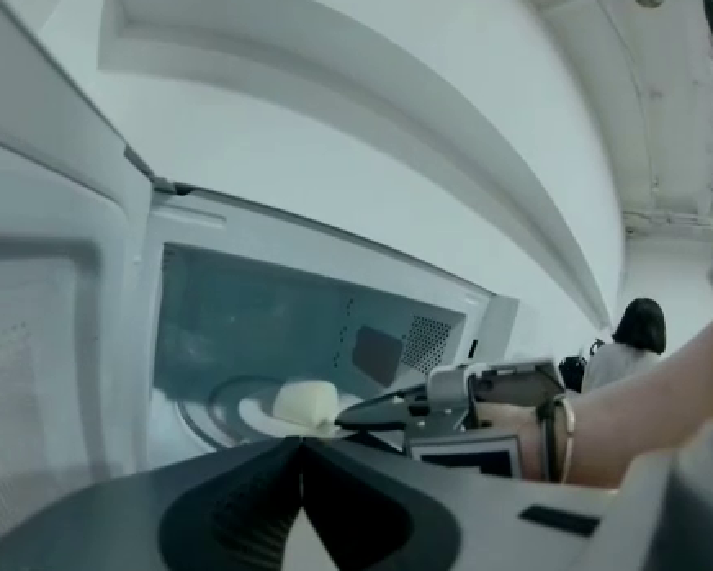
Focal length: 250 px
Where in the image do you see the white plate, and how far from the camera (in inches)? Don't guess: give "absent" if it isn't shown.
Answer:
[254, 421], 9 inches
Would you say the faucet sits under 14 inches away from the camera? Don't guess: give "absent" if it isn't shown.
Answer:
absent
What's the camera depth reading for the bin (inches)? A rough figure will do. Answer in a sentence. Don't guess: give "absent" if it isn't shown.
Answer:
absent
